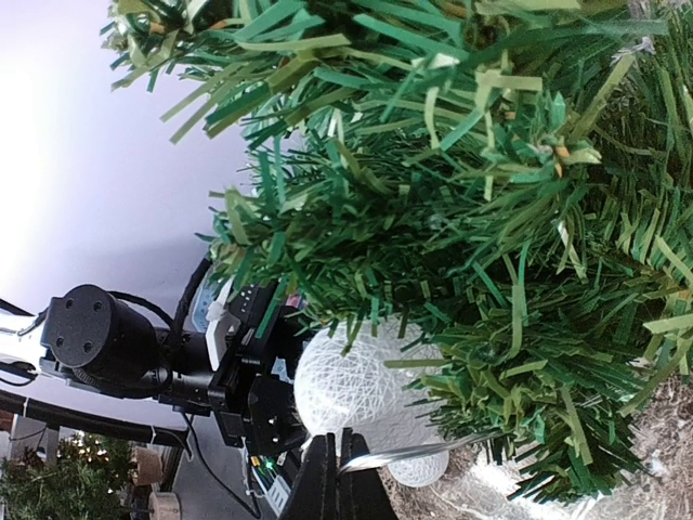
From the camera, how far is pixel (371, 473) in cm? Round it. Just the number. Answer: 7
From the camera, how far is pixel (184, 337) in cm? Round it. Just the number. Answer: 26
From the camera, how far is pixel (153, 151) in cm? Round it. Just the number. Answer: 58
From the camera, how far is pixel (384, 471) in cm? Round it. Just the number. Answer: 31
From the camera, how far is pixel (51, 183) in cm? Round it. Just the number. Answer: 49
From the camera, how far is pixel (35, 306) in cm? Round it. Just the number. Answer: 51
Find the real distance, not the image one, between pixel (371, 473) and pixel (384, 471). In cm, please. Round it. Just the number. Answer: 29
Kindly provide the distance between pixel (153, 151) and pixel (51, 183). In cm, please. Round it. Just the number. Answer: 19
